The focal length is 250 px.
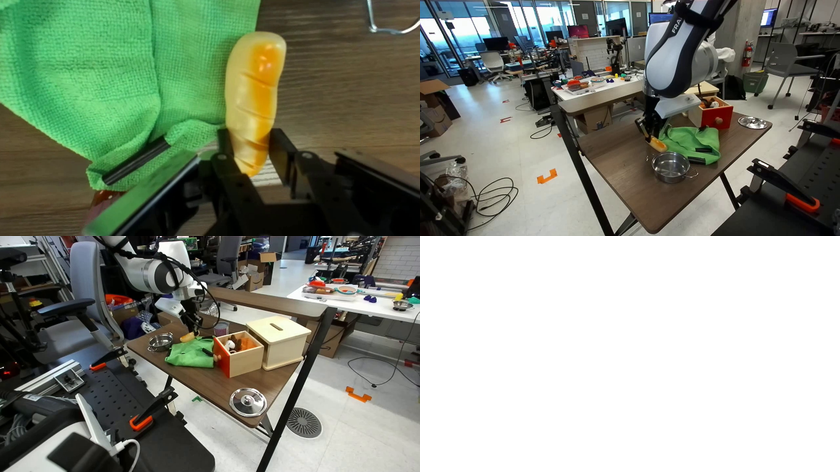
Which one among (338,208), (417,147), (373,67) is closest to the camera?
(338,208)

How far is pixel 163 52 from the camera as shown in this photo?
0.503ft

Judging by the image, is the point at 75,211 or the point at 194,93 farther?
the point at 75,211

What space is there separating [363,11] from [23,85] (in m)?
0.200

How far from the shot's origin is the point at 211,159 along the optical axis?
126 mm

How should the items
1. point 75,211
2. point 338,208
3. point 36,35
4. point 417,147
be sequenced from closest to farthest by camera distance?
point 338,208, point 36,35, point 417,147, point 75,211

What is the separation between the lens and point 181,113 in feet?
0.557

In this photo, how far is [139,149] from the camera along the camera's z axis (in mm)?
172

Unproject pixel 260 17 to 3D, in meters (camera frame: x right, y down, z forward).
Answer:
(0.029, -0.059, 0.147)

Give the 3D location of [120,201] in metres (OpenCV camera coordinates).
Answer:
(-0.034, 0.032, 0.095)

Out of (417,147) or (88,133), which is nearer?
(88,133)

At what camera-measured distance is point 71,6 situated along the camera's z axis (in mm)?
138

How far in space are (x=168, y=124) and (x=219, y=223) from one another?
9.7 cm

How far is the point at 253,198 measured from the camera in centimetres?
8.9

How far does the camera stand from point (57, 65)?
0.149 m

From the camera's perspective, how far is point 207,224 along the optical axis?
23.2 cm

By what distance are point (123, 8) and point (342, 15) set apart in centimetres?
12.7

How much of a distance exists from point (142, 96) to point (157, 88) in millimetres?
11

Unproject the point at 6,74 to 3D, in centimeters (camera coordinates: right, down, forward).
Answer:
(-11.1, -2.4, 13.7)

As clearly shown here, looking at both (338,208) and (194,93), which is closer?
(338,208)

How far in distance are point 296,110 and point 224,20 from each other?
7.9cm

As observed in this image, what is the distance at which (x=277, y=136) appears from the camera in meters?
0.155

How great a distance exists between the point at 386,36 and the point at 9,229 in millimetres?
333
